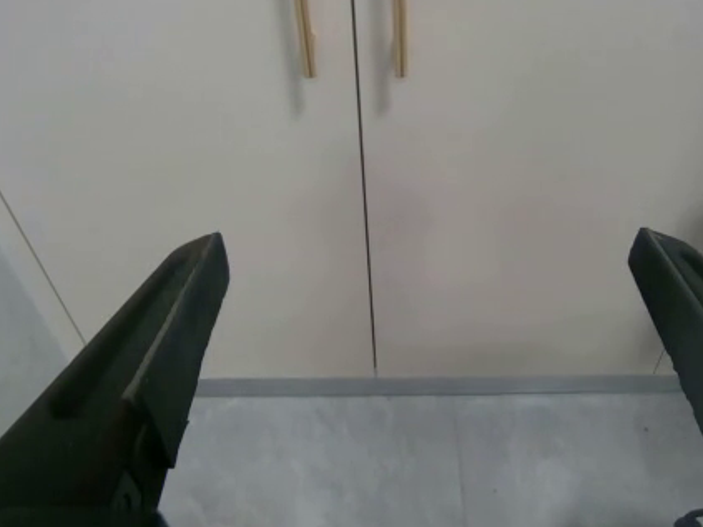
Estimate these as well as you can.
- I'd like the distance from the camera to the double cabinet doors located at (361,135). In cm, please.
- It's about 55.7 centimetres away.
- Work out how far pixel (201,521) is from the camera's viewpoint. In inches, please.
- Looks like 31.4 inches.
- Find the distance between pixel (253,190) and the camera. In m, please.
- Roughly 0.603 metres from the viewpoint.
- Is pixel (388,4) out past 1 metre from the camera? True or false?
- false
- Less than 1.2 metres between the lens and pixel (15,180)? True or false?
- true
